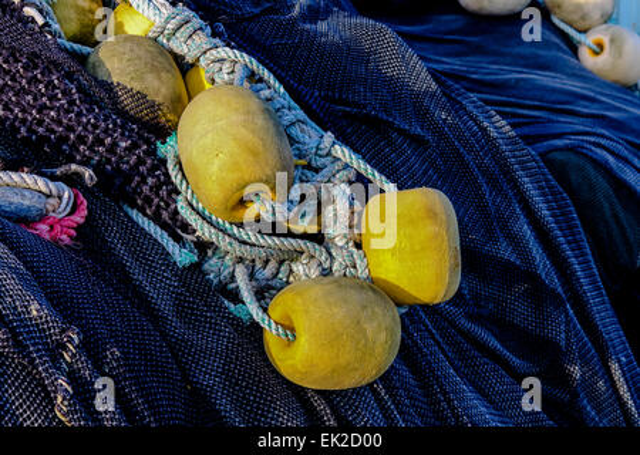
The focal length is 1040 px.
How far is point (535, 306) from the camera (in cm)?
138.2
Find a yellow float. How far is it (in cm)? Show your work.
Pixel: (232, 150)
Endpoints: (224, 86), (241, 222)
Span in the image = √((241 − 224)² + (222 − 86)²) = 137 px
True span ≈ 14.3 cm
Depth = focal length × true span / span in the image = 1040 × 14.3 / 137 = 108.6 cm
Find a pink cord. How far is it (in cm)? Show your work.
Pixel: (61, 223)
Endpoints: (37, 235), (86, 208)
Span in the image = √((86 − 37)² + (235 − 208)²) = 56 px
True span ≈ 5.9 cm
Depth = focal length × true span / span in the image = 1040 × 5.9 / 56 = 109.6 cm
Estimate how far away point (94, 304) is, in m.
1.040
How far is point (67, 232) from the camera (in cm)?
110.9
